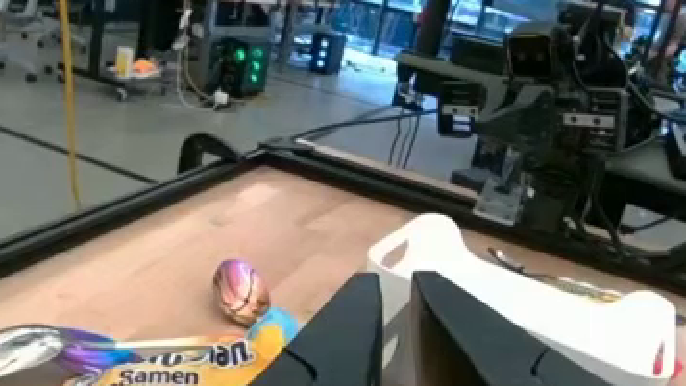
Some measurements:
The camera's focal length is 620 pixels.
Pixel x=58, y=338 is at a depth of 14 in.
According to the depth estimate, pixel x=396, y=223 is 28 in from the camera.
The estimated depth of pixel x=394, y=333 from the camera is 16 in.
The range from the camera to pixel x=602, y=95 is 21 in.
